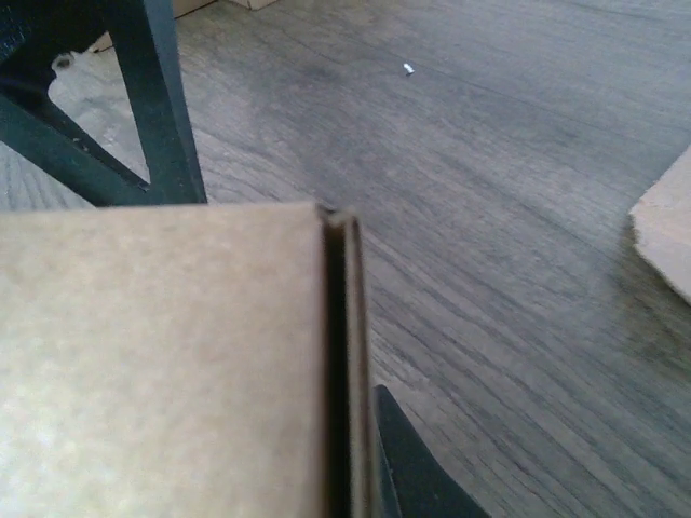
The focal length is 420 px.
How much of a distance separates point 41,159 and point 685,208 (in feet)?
0.805

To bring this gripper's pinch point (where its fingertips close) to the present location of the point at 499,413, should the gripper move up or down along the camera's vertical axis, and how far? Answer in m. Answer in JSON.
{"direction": "down", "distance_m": 0.021}

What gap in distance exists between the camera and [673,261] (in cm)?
16.1

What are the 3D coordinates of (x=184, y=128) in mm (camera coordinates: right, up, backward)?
(-39, 32, -102)

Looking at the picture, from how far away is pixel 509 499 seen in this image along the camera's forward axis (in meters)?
0.133

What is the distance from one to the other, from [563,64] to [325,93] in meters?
0.161

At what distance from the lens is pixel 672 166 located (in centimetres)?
20.6

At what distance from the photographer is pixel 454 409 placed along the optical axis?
15.3 cm

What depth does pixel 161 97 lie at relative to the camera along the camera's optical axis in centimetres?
9.8

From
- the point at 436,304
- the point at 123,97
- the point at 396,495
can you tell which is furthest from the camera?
the point at 123,97

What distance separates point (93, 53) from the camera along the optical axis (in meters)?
0.385

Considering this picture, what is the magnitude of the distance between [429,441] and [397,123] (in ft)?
0.615

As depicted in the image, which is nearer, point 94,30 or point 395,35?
point 94,30

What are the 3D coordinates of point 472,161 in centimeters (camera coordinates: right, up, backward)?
(7.1, 5.4, -23.2)

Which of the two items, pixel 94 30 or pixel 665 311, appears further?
pixel 665 311

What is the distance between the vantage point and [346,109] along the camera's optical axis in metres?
0.278

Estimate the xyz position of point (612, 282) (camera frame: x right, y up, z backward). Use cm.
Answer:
(11.3, -1.0, -17.6)

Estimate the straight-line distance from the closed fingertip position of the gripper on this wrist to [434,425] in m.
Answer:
0.068

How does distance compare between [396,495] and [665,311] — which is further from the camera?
[665,311]

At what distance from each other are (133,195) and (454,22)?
0.319m

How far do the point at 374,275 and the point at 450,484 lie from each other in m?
0.139

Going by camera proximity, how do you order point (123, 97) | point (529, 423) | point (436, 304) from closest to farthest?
point (529, 423) → point (436, 304) → point (123, 97)

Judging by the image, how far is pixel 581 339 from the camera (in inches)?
6.39

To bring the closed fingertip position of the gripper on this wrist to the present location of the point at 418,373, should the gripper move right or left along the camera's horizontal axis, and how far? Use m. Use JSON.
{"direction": "right", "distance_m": 0.027}

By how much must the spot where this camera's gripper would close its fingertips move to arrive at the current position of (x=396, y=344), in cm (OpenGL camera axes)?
(2.0, 0.0, -7.6)

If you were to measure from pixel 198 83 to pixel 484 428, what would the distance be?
31.1 cm

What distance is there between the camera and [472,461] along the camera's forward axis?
0.142 meters
